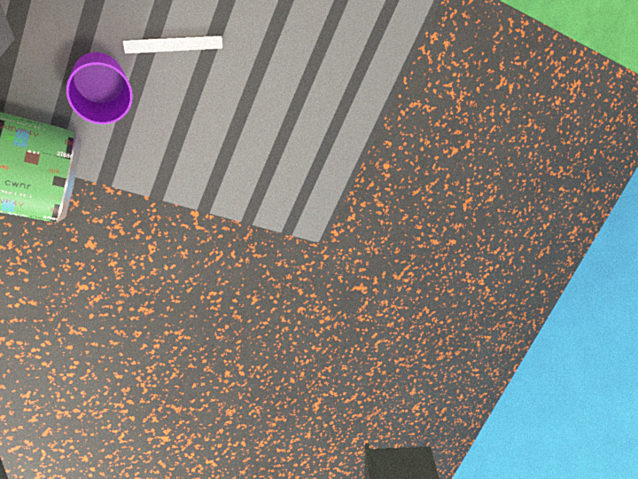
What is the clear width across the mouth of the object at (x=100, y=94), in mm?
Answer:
37 millimetres
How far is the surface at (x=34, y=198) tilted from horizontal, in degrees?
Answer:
12 deg
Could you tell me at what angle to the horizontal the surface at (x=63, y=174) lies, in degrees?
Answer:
23 deg
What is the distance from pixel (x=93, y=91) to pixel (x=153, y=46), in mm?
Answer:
54 millimetres
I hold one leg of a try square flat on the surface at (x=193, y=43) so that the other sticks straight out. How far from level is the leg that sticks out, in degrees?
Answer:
90 deg
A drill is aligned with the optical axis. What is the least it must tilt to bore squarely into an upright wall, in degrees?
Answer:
55 deg
